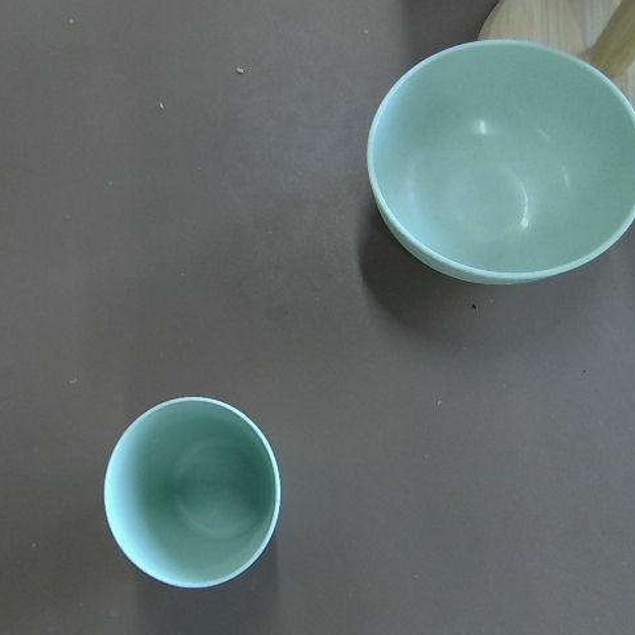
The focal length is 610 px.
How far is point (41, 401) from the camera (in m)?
0.364
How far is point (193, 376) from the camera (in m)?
0.355
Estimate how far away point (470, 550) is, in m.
0.312
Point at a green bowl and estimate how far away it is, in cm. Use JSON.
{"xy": [509, 160], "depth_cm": 35.0}
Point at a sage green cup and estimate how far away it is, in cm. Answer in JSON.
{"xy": [192, 491], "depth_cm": 33.8}
